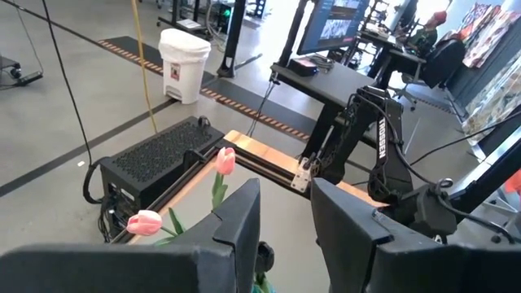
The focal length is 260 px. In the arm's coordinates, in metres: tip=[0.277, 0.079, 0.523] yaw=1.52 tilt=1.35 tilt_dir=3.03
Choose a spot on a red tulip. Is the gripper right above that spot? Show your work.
Red tulip: at (145, 222)
Going straight down, the gripper lands: below the picture
Error right in the picture ≈ -0.105 m
Error up in the picture ≈ 0.148 m
Picture right, in the arm's axes = (cos(yaw), sin(yaw)) = (cos(1.52), sin(1.52)) = (0.051, 0.999)
Picture up, in the arm's axes = (-sin(yaw), cos(yaw)) = (-0.999, 0.051)
Move = error right × picture right + error up × picture up = -0.105 × (0.051, 0.999) + 0.148 × (-0.999, 0.051) = (-0.153, -0.097) m
Goal = tip + move = (0.277, 0.079) + (-0.153, -0.097) = (0.124, -0.018) m
Distance to move = √((-0.153)² + (-0.097)²) = 0.181 m
Lined up (within 0.02 m)? 0.181 ≥ 0.02, so no
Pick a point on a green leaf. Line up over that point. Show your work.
Green leaf: at (177, 226)
Going straight down, the gripper lands: below the picture
Error right in the picture ≈ -0.071 m
Error up in the picture ≈ 0.198 m
Picture right, in the arm's axes = (cos(yaw), sin(yaw)) = (cos(1.52), sin(1.52)) = (0.051, 0.999)
Picture up, in the arm's axes = (-sin(yaw), cos(yaw)) = (-0.999, 0.051)
Move = error right × picture right + error up × picture up = -0.071 × (0.051, 0.999) + 0.198 × (-0.999, 0.051) = (-0.201, -0.061) m
Goal = tip + move = (0.277, 0.079) + (-0.201, -0.061) = (0.076, 0.018) m
Distance to move = √((-0.201)² + (-0.061)²) = 0.210 m
Lined up before moving (within 0.02 m)? 0.210 ≥ 0.02, so no
